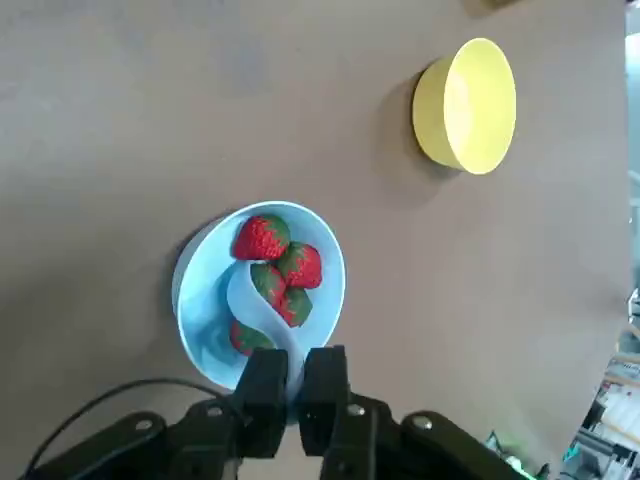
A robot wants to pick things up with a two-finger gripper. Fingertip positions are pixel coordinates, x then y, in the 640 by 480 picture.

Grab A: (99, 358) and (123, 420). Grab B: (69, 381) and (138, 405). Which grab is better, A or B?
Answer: A

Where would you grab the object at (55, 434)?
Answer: [[117, 368], [126, 404]]

